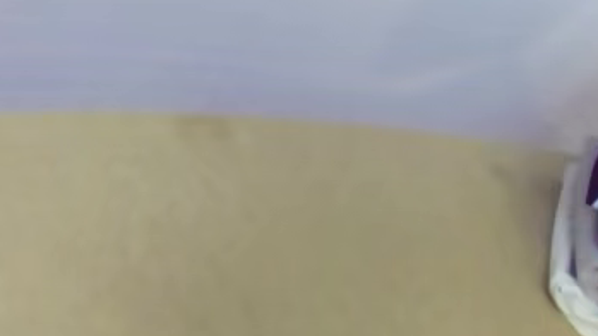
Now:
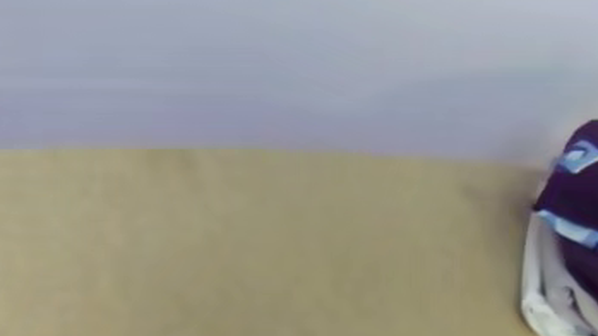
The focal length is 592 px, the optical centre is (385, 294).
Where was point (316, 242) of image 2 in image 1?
[345, 218]
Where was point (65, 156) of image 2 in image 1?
[88, 125]
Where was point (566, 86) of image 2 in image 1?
[593, 68]
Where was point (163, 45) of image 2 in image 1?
[189, 14]
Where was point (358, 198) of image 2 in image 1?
[388, 173]
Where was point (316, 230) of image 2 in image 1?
[345, 205]
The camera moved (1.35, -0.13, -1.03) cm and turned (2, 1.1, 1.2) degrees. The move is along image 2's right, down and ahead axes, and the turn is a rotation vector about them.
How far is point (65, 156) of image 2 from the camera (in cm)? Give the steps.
Same point in image 1: (88, 125)
Lens distortion: too large to triangulate
Estimated depth ≈ 35.3 cm
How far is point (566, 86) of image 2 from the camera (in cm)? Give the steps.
Same point in image 1: (593, 68)
Lens distortion: too large to triangulate
Estimated depth ≈ 77.4 cm
